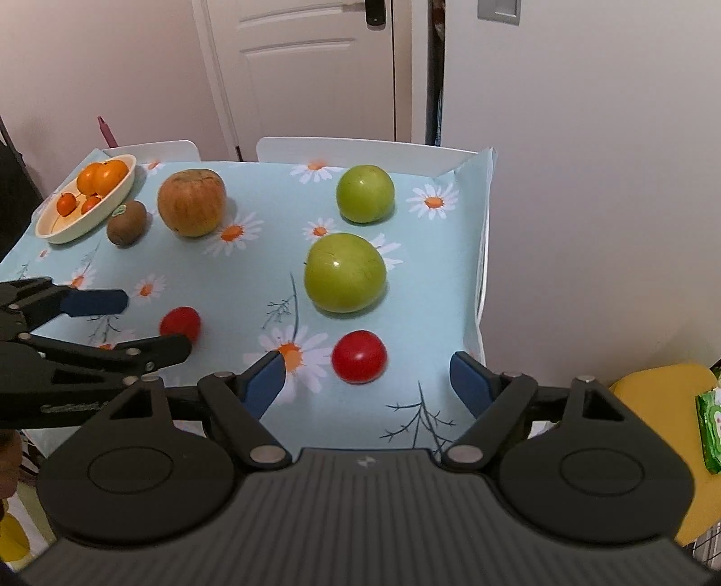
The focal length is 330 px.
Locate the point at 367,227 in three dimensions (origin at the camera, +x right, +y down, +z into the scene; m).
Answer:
(0.003, -0.045, 0.309)

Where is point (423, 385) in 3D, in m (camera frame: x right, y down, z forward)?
(0.038, 0.069, 0.204)

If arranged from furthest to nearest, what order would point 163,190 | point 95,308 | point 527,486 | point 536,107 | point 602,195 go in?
point 602,195
point 536,107
point 163,190
point 95,308
point 527,486

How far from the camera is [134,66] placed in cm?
82.2

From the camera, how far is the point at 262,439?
2.44 inches

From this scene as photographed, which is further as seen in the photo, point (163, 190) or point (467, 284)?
point (163, 190)

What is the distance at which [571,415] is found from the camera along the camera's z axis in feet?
0.210

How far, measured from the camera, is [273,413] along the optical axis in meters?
0.195

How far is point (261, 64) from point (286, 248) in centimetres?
123.7

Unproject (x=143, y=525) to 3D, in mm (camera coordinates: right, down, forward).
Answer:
(-34, 38, 32)

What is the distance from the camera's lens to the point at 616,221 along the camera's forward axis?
15.08 inches

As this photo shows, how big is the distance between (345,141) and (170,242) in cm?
22.2

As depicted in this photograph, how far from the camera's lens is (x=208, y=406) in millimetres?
74

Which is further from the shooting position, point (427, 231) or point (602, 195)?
point (602, 195)

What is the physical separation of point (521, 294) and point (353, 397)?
456 mm

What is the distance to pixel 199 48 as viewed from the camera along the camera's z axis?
1.083m

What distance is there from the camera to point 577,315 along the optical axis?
1.789 ft

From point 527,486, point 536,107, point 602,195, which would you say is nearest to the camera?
point 527,486

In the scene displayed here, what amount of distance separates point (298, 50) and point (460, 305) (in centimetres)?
124.8

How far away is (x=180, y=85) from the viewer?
108.1cm

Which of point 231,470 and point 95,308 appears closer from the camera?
point 231,470

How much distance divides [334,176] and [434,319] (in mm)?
212

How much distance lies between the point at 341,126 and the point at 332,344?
1.239m
